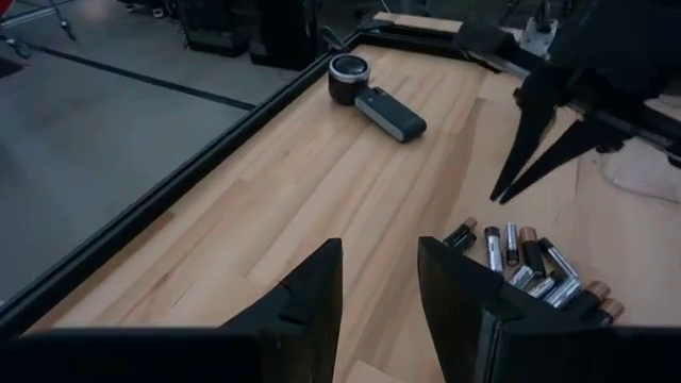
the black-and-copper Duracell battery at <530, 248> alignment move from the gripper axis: 6.1 inches right; 3.7 inches down
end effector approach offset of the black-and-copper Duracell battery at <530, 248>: 6.8 inches
